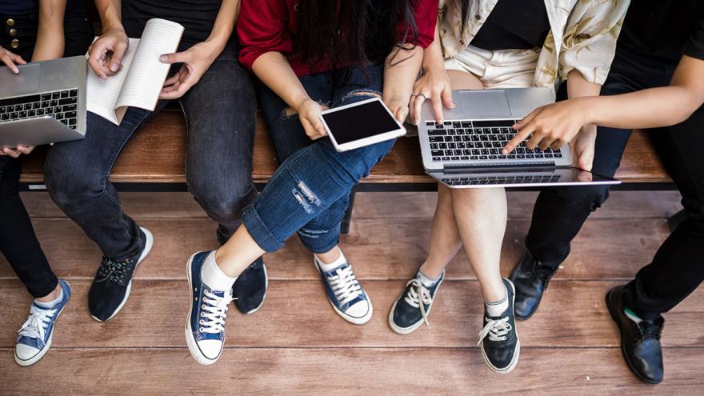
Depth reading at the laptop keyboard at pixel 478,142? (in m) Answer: Roughly 1.58 m.
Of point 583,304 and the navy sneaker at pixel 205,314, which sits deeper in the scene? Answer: Point 583,304.
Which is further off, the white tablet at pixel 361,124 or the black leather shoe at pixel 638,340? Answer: The black leather shoe.
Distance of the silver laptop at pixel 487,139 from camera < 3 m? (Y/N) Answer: Y.
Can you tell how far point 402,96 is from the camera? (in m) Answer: Roughly 1.57 m.
